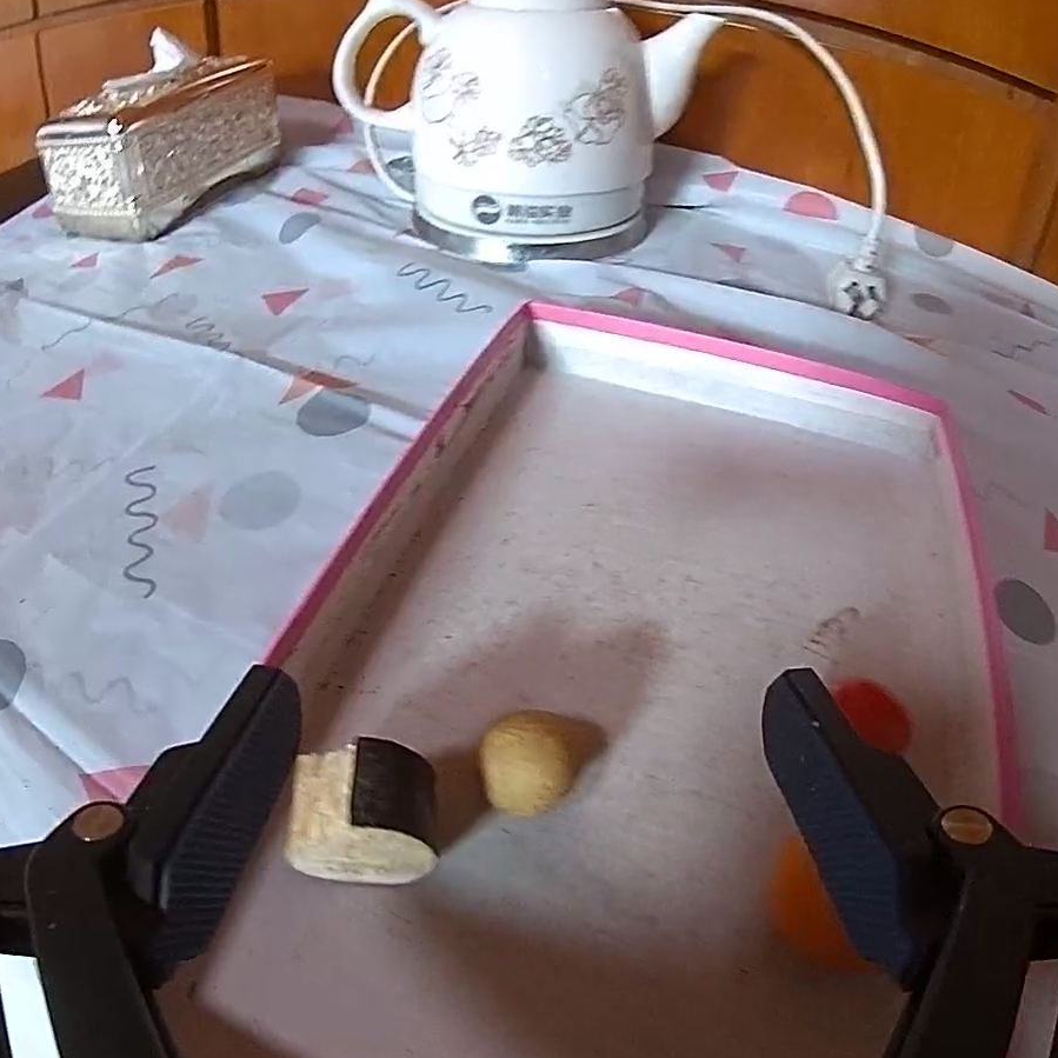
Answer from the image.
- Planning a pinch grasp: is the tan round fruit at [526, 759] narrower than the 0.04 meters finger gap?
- Yes.
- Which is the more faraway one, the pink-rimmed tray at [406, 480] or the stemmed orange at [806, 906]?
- The pink-rimmed tray.
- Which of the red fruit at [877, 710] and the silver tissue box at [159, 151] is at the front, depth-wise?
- The red fruit.
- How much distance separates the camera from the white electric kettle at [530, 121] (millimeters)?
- Approx. 357 millimeters.
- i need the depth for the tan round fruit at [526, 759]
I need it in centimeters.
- Approx. 15.6 centimeters.
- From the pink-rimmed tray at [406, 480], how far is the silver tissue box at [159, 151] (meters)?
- Approx. 0.372 meters.
